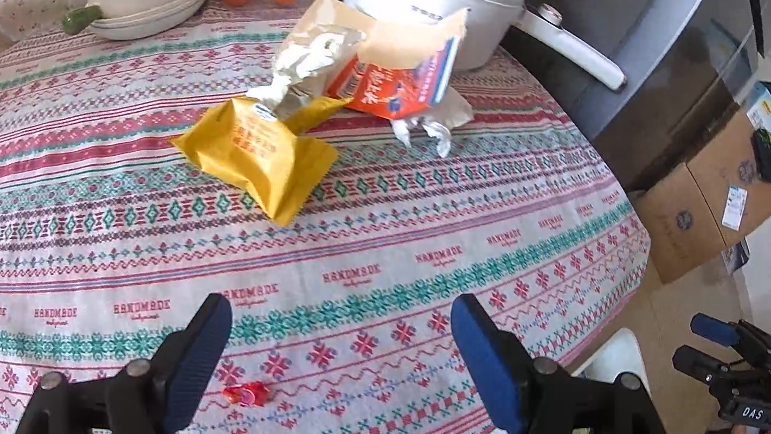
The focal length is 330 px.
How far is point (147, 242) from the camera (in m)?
0.20
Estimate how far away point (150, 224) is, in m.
0.21
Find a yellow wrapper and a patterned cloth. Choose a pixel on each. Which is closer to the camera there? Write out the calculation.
Yellow wrapper: pixel (238, 145), depth ~ 22.1 cm
Patterned cloth: pixel (76, 241), depth ~ 18.5 cm
Compare the depths: 18.5 < 22.1
Closer: patterned cloth
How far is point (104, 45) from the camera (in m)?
0.29
